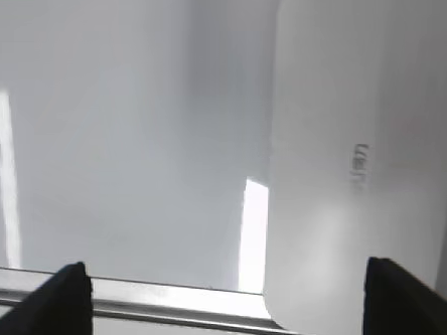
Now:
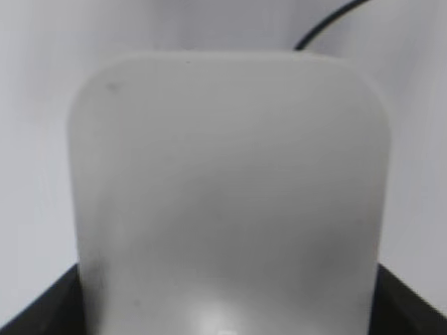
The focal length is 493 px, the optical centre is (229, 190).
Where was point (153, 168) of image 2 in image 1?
out of view
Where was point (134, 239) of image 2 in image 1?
out of view
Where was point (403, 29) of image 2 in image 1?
out of view
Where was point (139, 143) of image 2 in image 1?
out of view
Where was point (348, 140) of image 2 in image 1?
out of view
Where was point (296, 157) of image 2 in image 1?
out of view
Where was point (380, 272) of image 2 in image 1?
on the gripper
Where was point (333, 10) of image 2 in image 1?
out of view
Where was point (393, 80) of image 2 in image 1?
out of view
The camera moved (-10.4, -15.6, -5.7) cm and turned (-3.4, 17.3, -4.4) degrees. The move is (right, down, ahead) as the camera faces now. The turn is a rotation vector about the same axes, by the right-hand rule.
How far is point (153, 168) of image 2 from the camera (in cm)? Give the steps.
Same point in image 1: out of view, so can't triangulate
Depth ≈ 10.5 cm
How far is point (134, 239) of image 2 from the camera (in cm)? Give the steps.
Same point in image 1: out of view, so can't triangulate
Depth ≈ 10.9 cm
